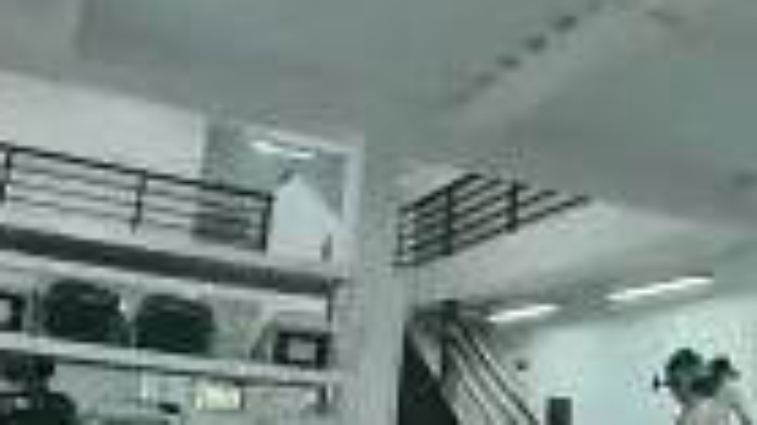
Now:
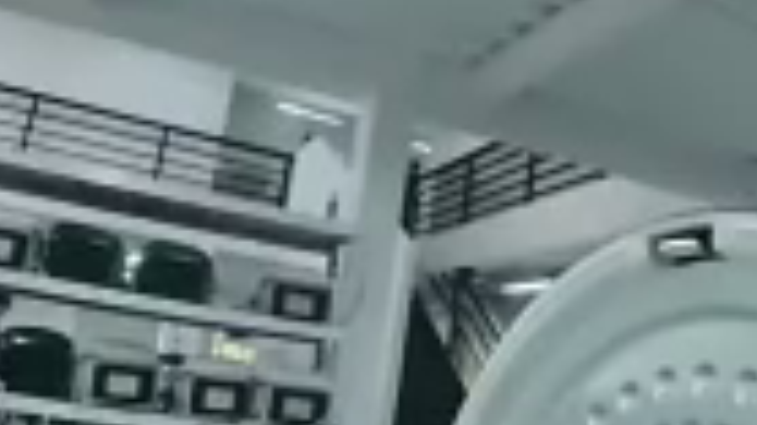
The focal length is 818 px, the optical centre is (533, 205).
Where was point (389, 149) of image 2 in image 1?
[379, 189]
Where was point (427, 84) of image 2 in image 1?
[414, 122]
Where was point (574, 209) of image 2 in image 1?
[558, 236]
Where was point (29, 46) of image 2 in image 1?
[3, 98]
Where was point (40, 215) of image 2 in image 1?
[36, 274]
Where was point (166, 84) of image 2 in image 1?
[142, 131]
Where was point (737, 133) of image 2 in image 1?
[722, 153]
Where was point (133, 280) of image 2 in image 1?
[133, 335]
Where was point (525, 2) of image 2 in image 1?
[511, 37]
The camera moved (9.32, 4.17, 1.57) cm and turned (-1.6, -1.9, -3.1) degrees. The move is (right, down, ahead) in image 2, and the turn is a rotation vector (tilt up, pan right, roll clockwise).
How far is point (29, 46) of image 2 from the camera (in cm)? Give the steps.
Match in image 1: (3, 98)
Lens distortion: too large to triangulate
Depth ~ 700.8 cm
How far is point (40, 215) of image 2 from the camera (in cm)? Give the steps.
Match in image 1: (36, 274)
Lens distortion: too large to triangulate
Depth ~ 270.8 cm
